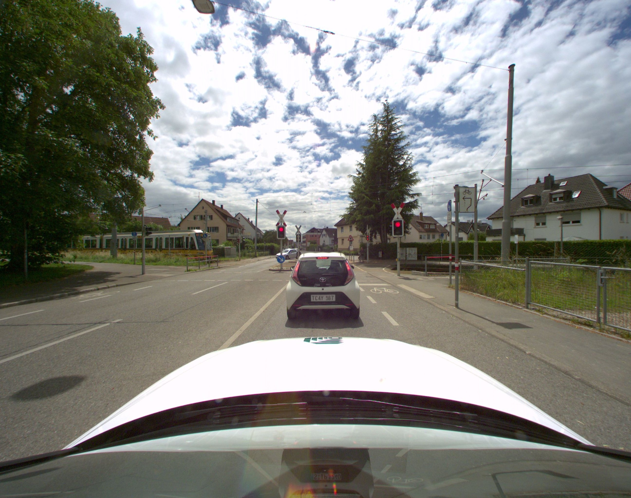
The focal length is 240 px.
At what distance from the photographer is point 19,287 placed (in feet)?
31.5

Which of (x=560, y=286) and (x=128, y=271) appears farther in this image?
(x=128, y=271)

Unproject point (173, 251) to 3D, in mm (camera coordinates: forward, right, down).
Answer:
(26255, -16255, 425)

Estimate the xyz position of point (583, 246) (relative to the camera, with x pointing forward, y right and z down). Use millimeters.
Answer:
(20591, 22970, -63)

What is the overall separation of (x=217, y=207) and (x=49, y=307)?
59872 mm

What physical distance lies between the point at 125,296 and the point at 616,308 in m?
13.8

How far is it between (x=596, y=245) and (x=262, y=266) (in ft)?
95.8

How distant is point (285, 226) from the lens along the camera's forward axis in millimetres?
17472

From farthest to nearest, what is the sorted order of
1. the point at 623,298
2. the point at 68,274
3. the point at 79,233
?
the point at 79,233, the point at 68,274, the point at 623,298

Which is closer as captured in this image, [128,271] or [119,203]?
[119,203]

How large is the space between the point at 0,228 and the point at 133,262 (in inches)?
556

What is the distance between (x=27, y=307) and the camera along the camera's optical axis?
271 inches

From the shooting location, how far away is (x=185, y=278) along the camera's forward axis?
13.1m

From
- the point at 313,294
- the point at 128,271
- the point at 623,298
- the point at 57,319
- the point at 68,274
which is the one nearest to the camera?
the point at 313,294

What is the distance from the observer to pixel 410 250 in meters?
26.1

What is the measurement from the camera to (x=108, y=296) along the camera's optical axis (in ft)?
27.1

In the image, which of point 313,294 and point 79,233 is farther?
point 79,233

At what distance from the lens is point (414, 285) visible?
31.2 ft

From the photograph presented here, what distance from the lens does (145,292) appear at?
8792mm

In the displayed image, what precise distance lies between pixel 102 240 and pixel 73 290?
103 feet

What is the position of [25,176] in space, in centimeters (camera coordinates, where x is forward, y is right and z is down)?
(831, -1035, -246)

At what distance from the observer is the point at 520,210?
3322 centimetres

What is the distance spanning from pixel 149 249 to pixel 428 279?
3047 centimetres
